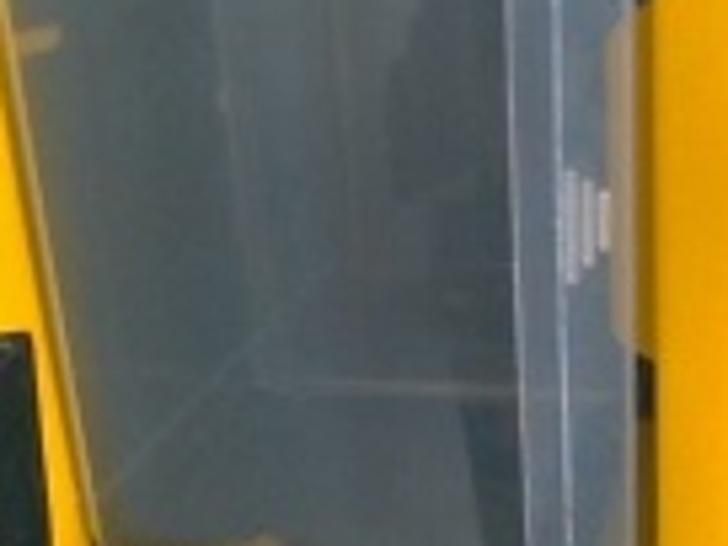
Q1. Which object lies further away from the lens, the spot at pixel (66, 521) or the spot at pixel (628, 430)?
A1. the spot at pixel (66, 521)

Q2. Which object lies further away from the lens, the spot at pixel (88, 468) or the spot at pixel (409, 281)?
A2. the spot at pixel (88, 468)

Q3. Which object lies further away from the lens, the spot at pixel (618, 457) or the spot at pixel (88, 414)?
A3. the spot at pixel (88, 414)

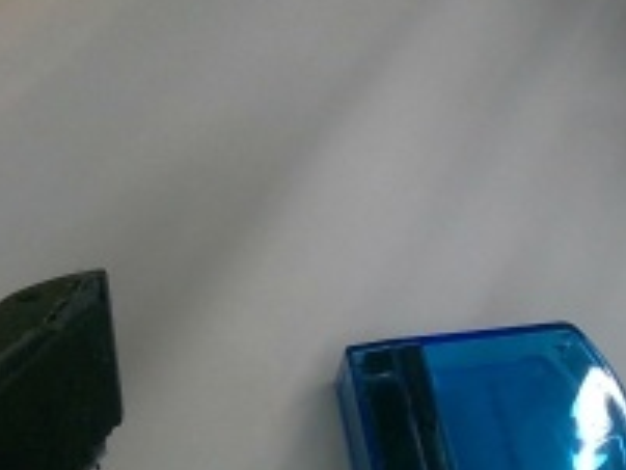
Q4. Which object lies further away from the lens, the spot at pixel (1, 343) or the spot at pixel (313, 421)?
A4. the spot at pixel (313, 421)

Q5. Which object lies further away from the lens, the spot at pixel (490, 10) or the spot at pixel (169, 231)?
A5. the spot at pixel (490, 10)

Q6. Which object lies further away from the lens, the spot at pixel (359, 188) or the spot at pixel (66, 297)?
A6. the spot at pixel (359, 188)

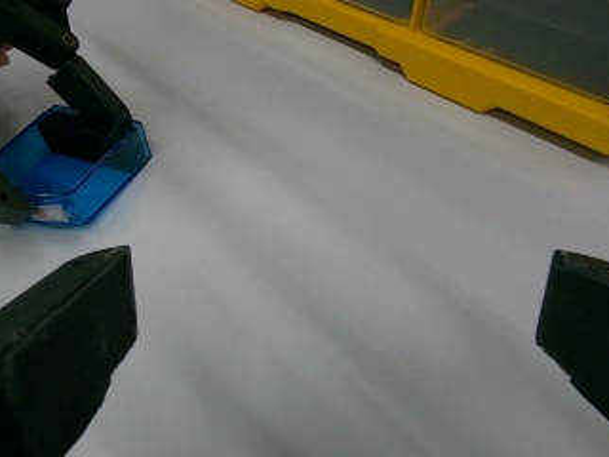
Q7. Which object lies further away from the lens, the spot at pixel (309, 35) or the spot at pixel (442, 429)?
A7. the spot at pixel (309, 35)

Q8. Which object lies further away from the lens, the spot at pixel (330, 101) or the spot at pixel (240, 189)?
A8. the spot at pixel (330, 101)

